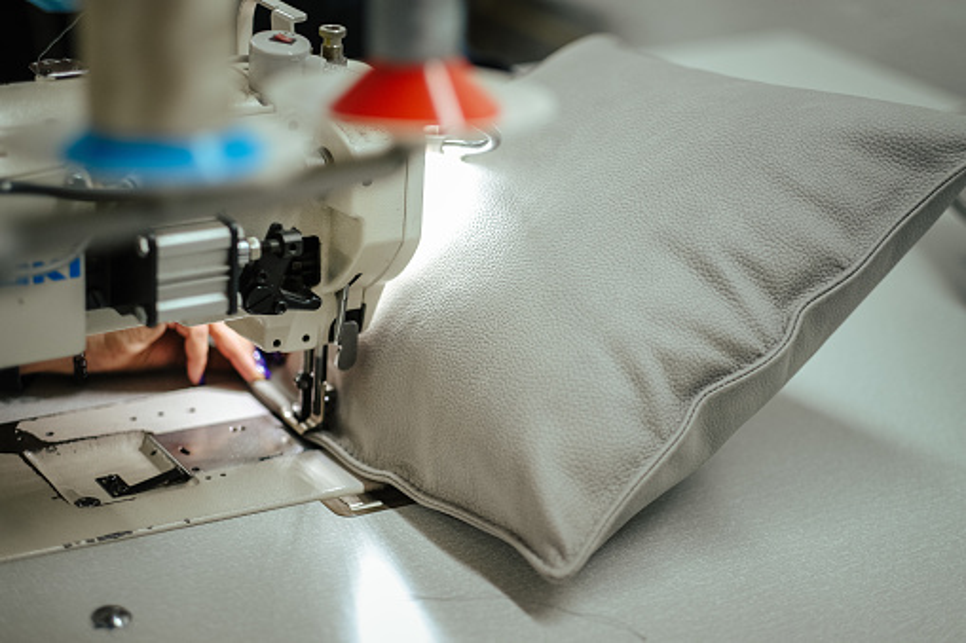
Let me know the depth of the cylindrical machine component at pixel column 276, row 55.
(1) 46.8 cm
(2) 98.9 cm
-> 2
how far between the red plastic part at pixel column 418, row 95 and the cylindrical machine component at pixel column 276, row 55
(1) 62.7 cm
(2) 29.8 cm
(3) 14.2 cm
-> 2
Report the depth value at the red plastic part at pixel column 418, row 95.
(1) 70.6 cm
(2) 121.0 cm
-> 1
Need the farther of pixel column 524, row 192 and the blue disc at pixel column 169, row 158 from the camera.
(1) pixel column 524, row 192
(2) the blue disc at pixel column 169, row 158
-> 1
Measure the straight-line distance from the blue disc at pixel column 169, row 158 to pixel column 947, row 406.
(1) 265.5 cm
(2) 32.7 cm
(3) 65.7 cm
(4) 132.1 cm
-> 3
What is the distance between the camera and pixel column 868, row 513?
(1) 60.1 cm
(2) 194.5 cm
(3) 108.1 cm
(4) 33.4 cm
-> 3
Pixel column 947, row 406 — depth?
(1) 58.0 cm
(2) 121.5 cm
-> 2
